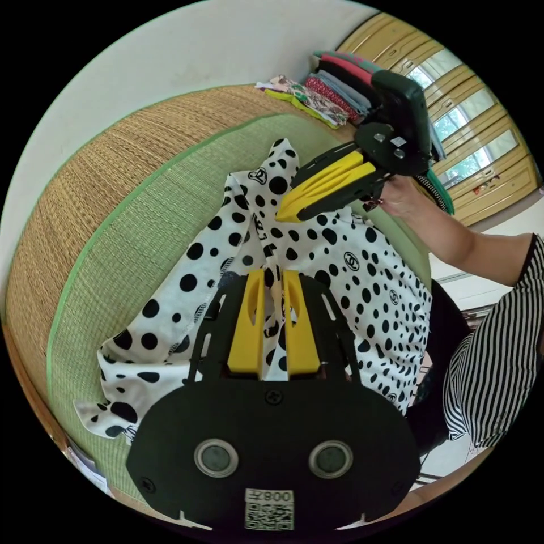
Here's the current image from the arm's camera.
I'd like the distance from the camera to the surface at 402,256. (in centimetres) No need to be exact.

It's 37 cm away.

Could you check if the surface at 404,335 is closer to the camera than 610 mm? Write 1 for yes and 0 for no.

1

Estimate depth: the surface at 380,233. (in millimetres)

The camera is 315 mm from the surface at 380,233.

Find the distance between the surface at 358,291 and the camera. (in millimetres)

I'd estimate 275 mm.

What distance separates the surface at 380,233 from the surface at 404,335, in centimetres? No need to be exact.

26 cm

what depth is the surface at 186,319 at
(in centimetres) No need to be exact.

Maybe 16 cm.

